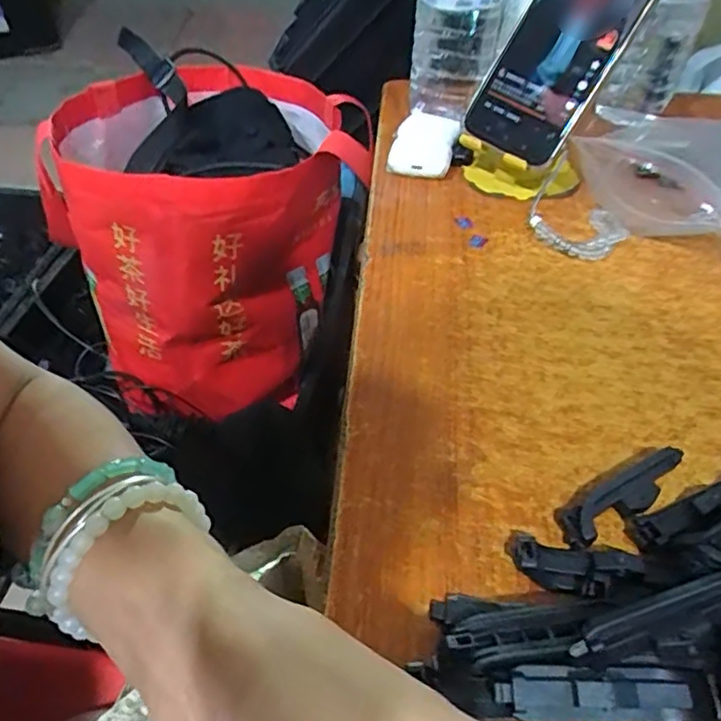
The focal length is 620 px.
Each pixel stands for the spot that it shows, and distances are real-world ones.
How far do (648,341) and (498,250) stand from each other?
11.6 cm

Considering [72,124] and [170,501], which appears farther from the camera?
[72,124]

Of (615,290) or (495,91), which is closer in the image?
(615,290)

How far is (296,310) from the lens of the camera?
68.0 centimetres

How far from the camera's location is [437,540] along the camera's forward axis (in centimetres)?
27.4

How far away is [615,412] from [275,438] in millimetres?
409

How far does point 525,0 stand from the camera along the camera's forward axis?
1.722ft

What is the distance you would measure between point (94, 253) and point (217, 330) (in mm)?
139

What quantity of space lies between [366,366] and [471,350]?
2.46 inches

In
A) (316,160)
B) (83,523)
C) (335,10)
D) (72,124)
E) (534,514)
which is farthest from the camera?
(335,10)

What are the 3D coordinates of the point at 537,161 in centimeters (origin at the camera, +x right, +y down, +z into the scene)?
(13.3, -14.9, 46.8)

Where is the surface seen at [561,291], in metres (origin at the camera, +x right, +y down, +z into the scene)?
(0.130, -0.045, 0.405)

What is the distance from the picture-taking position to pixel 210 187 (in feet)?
1.716

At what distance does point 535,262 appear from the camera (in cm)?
42.5

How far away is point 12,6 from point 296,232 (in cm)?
239.4

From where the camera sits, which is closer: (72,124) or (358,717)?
(358,717)

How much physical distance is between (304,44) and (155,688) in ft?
4.035

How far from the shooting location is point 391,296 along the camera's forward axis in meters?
0.391

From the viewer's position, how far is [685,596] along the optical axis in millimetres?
216

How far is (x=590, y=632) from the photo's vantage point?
8.34 inches

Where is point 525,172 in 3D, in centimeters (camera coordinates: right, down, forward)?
(12.7, -14.5, 48.1)

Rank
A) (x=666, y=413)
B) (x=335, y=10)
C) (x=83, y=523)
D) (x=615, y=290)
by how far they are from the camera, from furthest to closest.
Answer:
(x=335, y=10), (x=615, y=290), (x=666, y=413), (x=83, y=523)

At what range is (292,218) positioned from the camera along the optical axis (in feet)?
2.128
